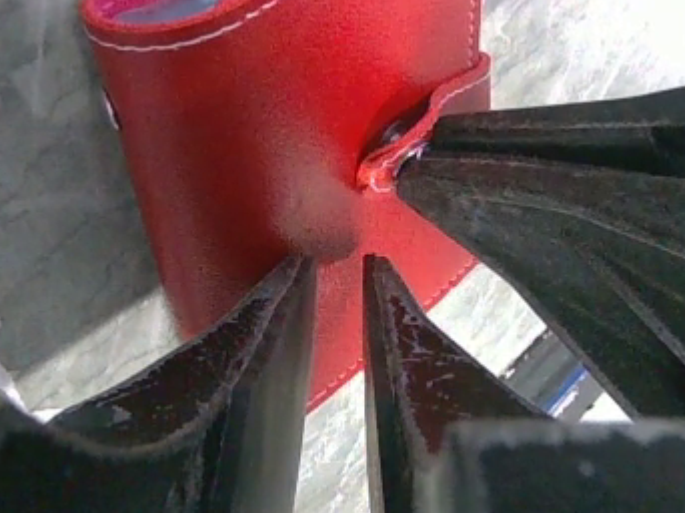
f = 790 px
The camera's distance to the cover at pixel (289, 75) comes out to 11.8 centimeters.
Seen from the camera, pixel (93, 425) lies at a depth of 7.6 centimeters.
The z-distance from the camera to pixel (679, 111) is 11.7 centimeters.
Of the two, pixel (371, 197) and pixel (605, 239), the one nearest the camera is pixel (605, 239).
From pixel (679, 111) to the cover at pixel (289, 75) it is 6.0 centimeters.
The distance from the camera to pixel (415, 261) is 17.9 centimeters.
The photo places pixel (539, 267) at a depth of 14.2 centimeters.
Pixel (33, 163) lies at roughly 11.5 centimeters from the camera.
